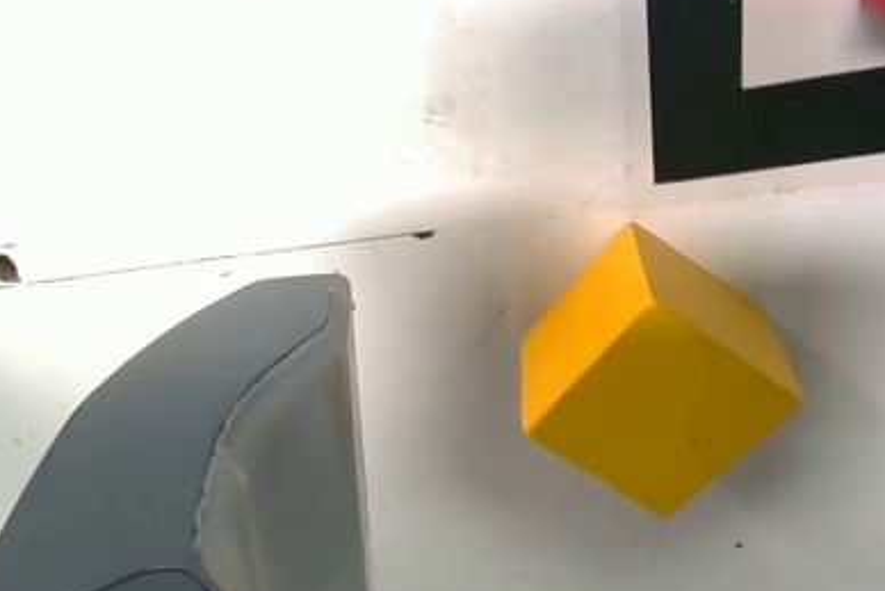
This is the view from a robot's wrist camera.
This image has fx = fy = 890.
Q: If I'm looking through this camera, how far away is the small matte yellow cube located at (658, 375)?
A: 17.6 cm
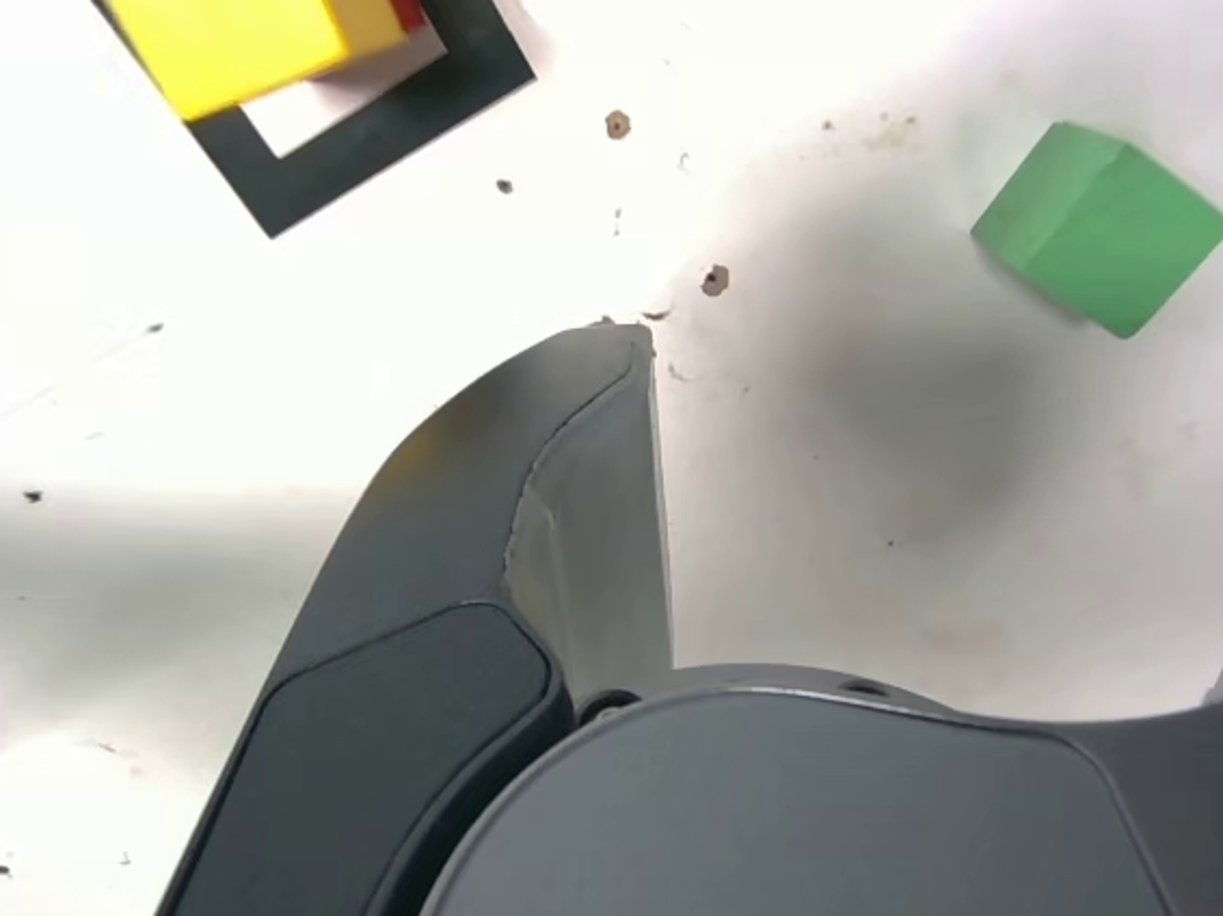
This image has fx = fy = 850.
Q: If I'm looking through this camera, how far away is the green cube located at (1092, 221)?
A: 21.4 cm
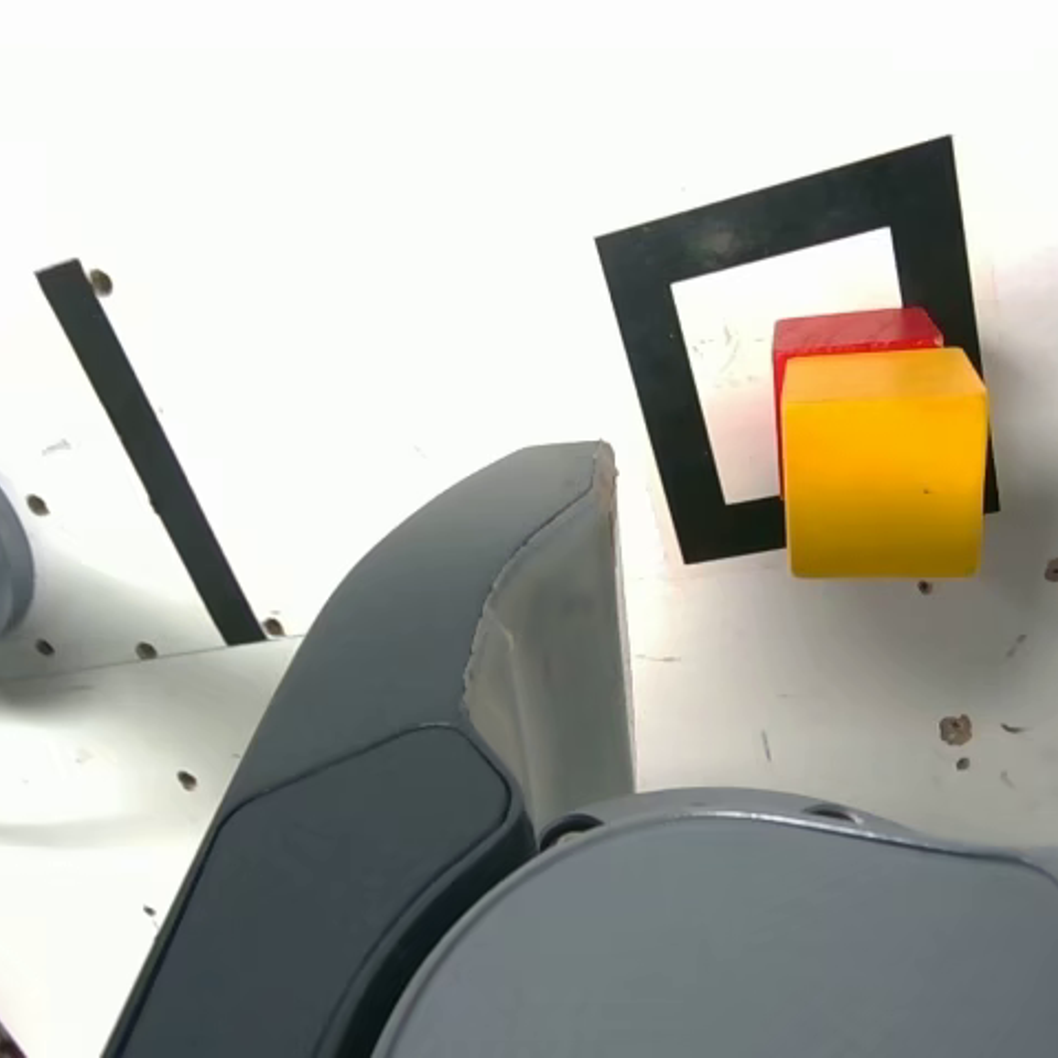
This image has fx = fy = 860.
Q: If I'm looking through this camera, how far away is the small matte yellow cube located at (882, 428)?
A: 17.2 cm
